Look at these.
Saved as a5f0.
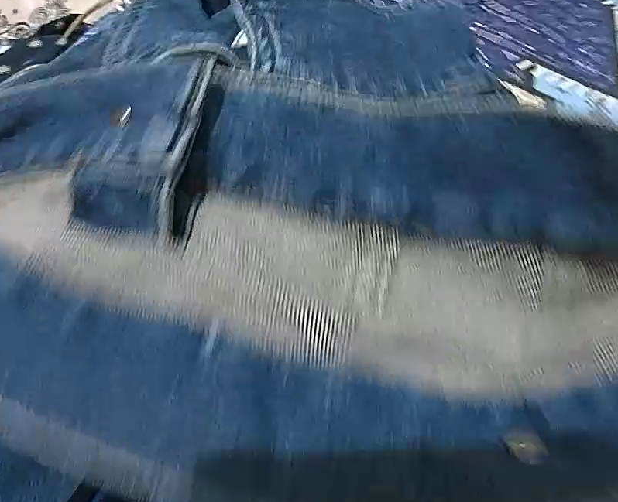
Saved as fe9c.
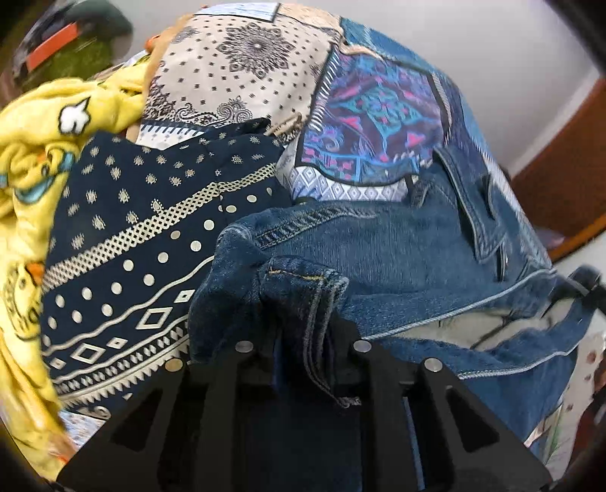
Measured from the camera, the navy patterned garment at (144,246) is 13.6 centimetres away.
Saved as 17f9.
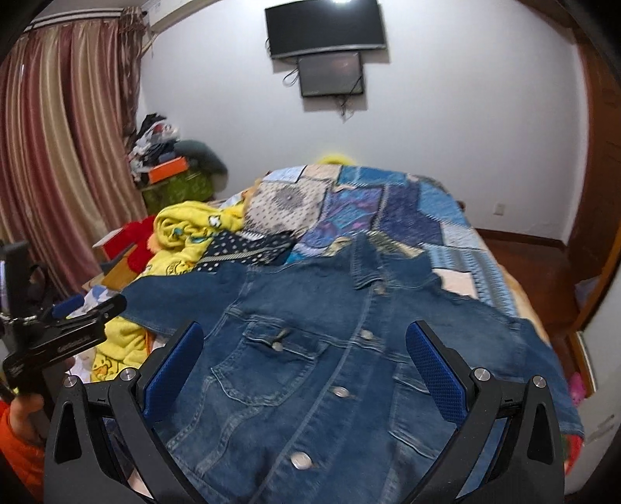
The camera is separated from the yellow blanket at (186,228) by 61.4 centimetres.
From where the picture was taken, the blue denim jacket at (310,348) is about 31.0 centimetres away.
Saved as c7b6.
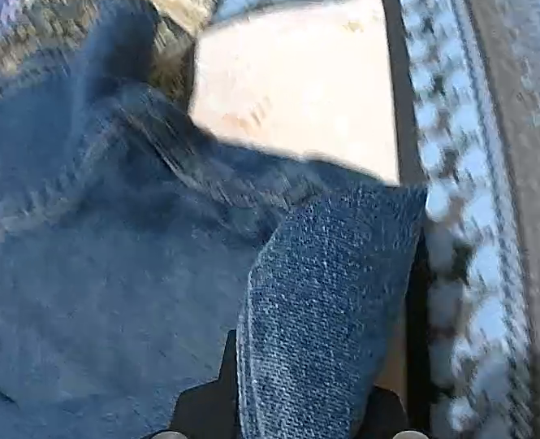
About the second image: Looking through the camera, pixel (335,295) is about 8.6 centimetres away.
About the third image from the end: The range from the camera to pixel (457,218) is 15.9 centimetres.
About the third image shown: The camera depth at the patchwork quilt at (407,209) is 66.8 centimetres.
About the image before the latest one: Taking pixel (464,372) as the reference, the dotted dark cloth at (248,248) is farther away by 54.0 centimetres.
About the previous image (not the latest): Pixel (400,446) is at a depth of 15.7 centimetres.
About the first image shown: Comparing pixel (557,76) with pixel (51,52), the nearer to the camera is pixel (557,76).
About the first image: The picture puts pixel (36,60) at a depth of 31.6 centimetres.
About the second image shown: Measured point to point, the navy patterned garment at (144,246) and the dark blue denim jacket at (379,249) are 16.0 centimetres apart.
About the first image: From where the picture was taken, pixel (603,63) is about 27.9 centimetres away.
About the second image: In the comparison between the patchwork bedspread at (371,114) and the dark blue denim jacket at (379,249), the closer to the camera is the dark blue denim jacket.
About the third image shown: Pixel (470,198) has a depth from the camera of 139.1 centimetres.
